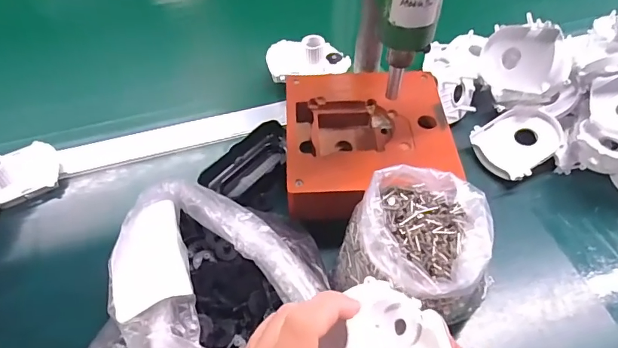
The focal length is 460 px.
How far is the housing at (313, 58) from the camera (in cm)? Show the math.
Edges: (268, 69), (349, 56)
Physical size ≈ 9.9 cm
Apparent size = √((349 − 268)² + (69 − 56)²) = 82 px
Depth = focal length × physical size ÷ apparent size = 460 × 9.9 ÷ 82 = 55.5 cm
